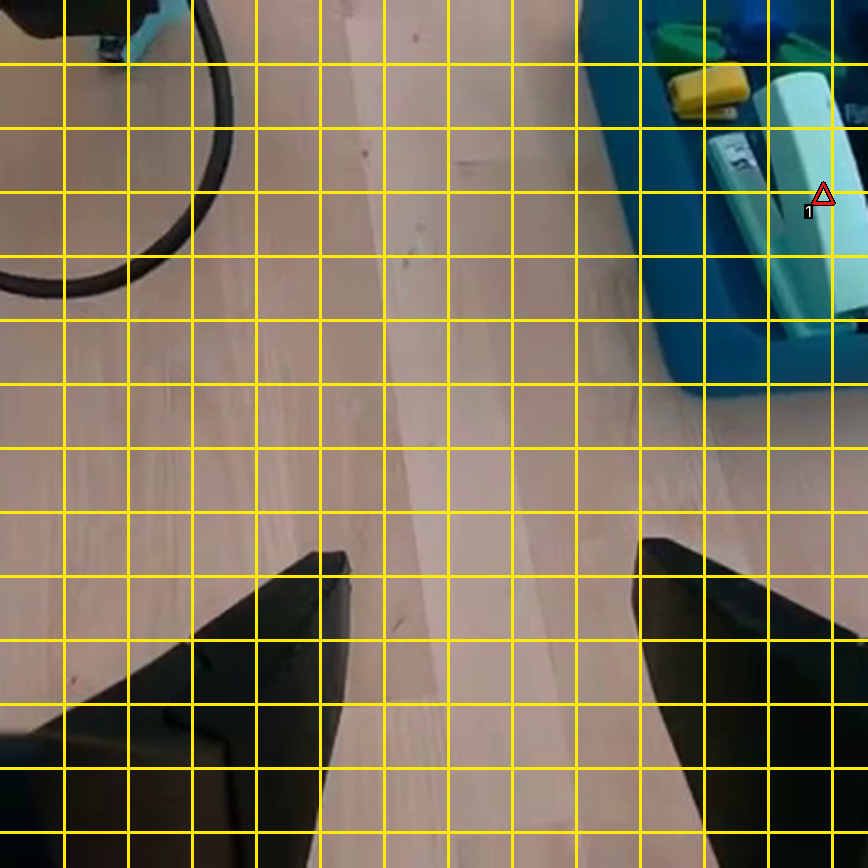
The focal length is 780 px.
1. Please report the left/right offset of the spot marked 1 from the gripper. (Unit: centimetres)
right by 17.1 centimetres
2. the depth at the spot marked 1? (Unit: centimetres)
34.6 centimetres
